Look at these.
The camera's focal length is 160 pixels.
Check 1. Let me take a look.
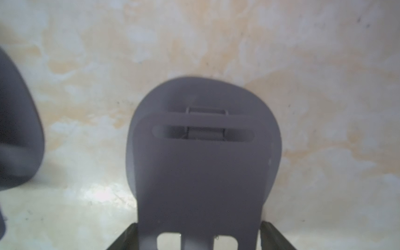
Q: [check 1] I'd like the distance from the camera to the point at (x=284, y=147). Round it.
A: 8 centimeters
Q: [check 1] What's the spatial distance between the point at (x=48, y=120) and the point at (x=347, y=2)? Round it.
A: 15 centimeters
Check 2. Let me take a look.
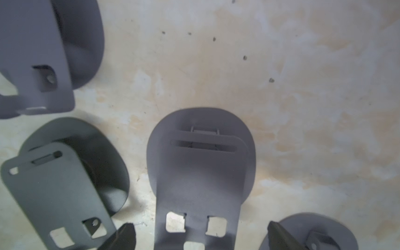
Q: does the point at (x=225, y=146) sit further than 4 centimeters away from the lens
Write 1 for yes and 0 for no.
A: 1
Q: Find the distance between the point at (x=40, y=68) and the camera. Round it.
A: 10 centimeters
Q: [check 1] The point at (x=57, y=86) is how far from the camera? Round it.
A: 8 centimeters
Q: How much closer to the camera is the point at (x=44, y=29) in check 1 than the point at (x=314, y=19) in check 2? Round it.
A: 3 centimeters
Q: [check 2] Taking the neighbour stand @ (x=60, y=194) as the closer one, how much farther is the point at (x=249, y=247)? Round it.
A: 2 centimeters
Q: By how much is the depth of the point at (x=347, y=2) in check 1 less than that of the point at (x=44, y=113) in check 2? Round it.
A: 3 centimeters
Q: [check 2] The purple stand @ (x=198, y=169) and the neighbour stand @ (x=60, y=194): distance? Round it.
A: 10 centimeters
